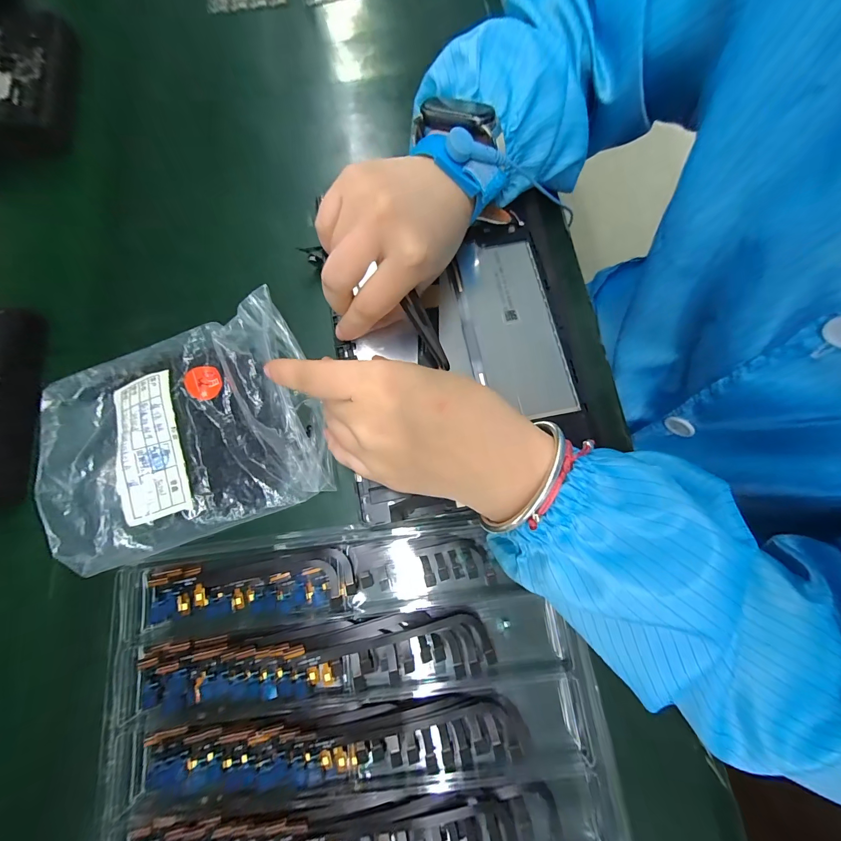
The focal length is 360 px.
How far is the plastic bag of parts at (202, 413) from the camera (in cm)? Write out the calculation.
Opposite edges: (36, 505), (316, 401)
Physical size ≈ 18.9 cm
Size in the image = √((316 - 36)² + (505 - 401)²) = 299 px
Distance from the camera = focal length × physical size / size in the image = 360 × 18.9 / 299 = 22.8 cm
